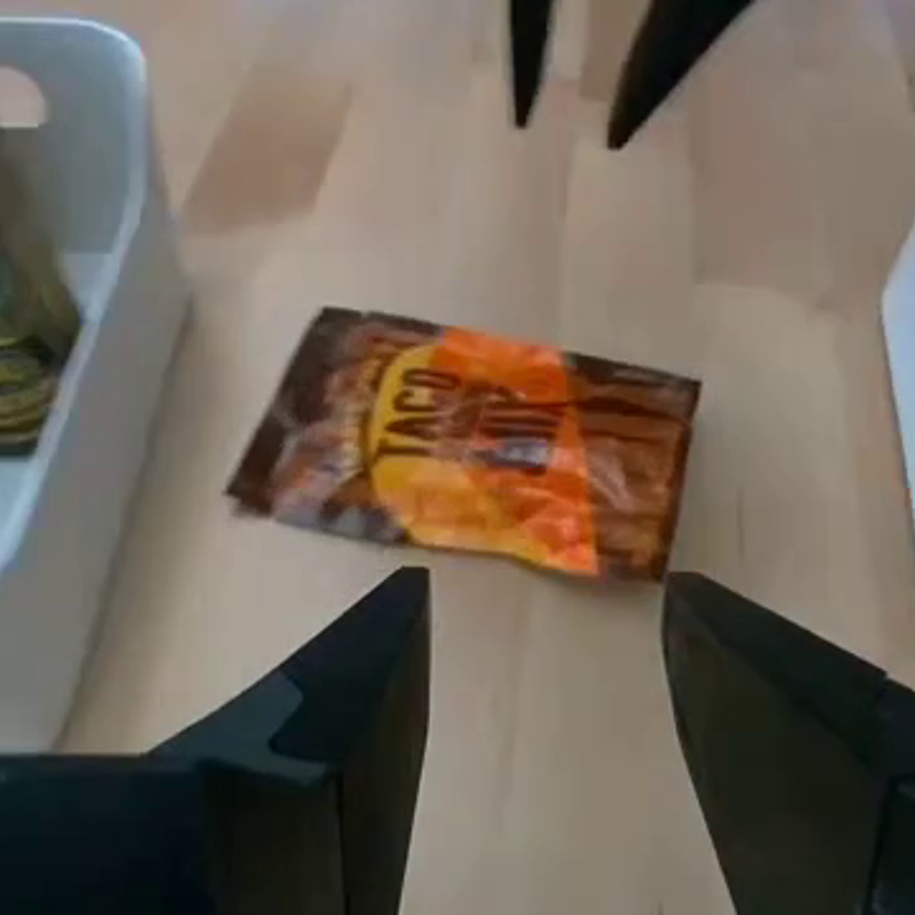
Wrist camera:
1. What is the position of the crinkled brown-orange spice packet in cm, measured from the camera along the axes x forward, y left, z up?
24.0, 0.1, 0.9
